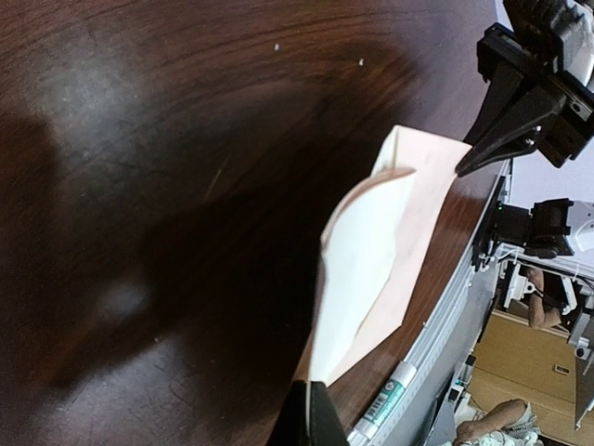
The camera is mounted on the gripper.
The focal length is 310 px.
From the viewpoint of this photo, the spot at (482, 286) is 56.2 cm away.
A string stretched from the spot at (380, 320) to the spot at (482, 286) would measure 47.1 cm.
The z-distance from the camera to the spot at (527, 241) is 40.3 cm.
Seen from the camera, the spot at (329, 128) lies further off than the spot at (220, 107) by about 4.0 cm.
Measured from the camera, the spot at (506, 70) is 15.0 cm away.
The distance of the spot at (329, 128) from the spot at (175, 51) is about 7.6 cm.
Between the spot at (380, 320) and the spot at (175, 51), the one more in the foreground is the spot at (175, 51).
